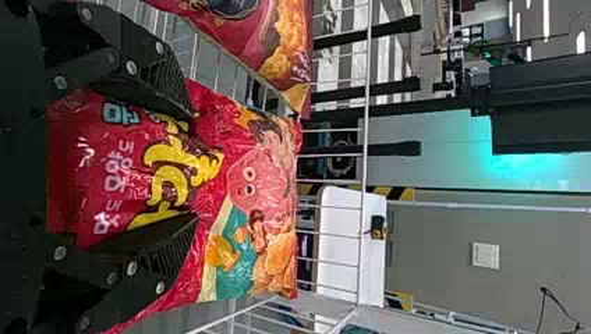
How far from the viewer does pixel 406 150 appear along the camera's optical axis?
1375 mm

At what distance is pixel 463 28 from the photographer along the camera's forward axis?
617.5 cm

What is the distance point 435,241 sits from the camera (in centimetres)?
166.8

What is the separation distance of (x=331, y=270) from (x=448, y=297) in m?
1.124

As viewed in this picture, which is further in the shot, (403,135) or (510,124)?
(403,135)

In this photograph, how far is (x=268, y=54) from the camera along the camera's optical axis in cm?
23.4

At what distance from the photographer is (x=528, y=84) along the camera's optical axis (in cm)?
101.3

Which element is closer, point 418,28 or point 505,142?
point 505,142

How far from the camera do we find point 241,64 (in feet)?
0.795

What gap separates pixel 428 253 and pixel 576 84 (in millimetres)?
1058

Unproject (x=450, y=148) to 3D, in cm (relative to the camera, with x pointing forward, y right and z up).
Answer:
(172.6, 88.0, 10.9)

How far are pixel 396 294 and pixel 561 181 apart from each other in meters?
1.006

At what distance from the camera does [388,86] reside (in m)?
1.549

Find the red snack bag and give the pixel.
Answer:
(265,188)

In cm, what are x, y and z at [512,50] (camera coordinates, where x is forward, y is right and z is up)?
(568.7, 407.8, 221.9)

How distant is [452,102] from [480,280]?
1008mm

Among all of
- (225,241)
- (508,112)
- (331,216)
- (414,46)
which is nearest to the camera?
(225,241)

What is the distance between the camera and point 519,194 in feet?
5.071
